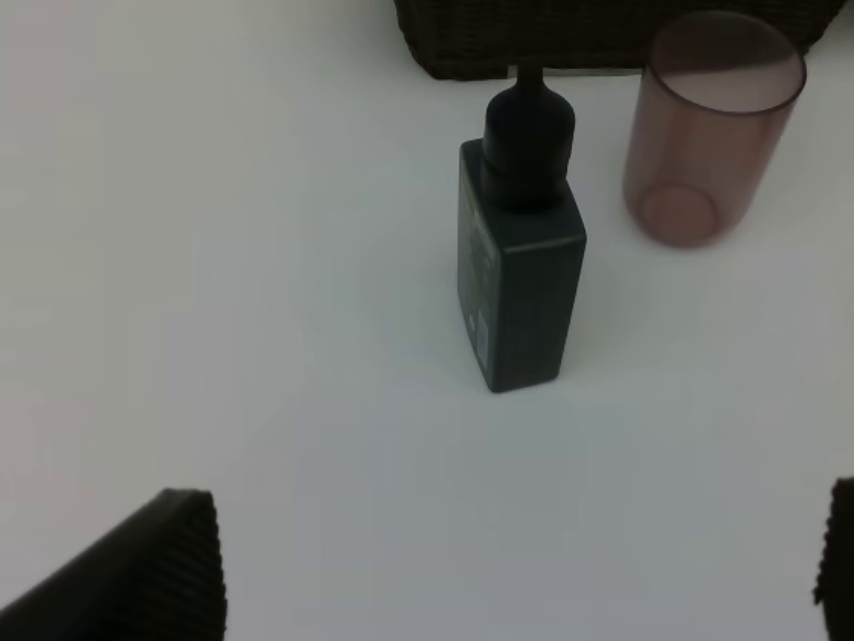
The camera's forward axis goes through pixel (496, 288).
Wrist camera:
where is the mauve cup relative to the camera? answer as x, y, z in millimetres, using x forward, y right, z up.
(414, 101, 92)
